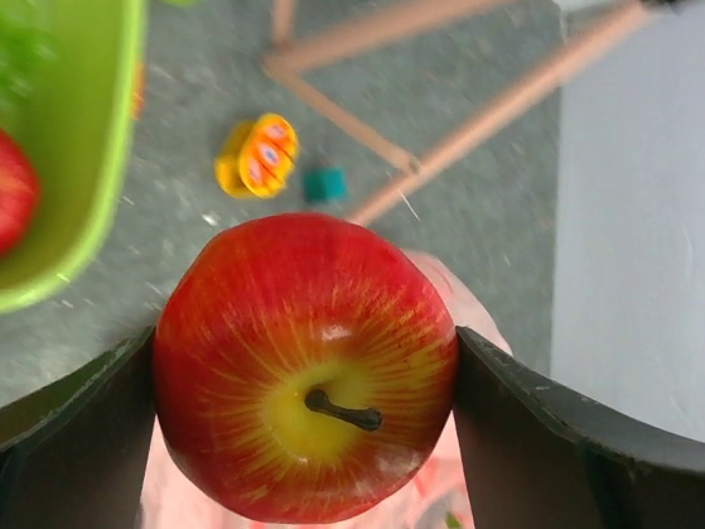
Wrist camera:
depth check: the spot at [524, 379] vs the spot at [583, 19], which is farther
The spot at [583, 19]
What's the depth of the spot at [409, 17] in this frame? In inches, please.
12.5 inches
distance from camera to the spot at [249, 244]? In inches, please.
4.8 inches
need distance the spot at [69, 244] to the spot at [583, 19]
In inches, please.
33.0 inches
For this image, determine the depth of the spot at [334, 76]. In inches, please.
19.3 inches
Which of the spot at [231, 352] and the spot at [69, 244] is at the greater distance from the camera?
The spot at [69, 244]
